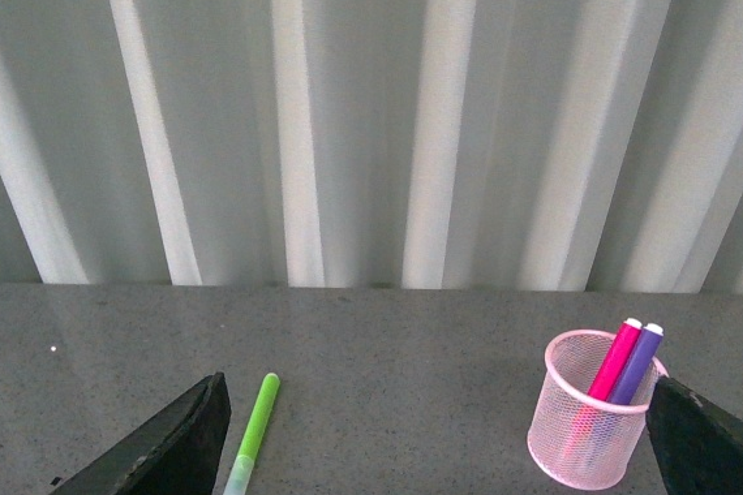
The cup lies roughly 32.7cm from the fingertips.
The gap between the jaw tips and the green pen is about 34.8cm.
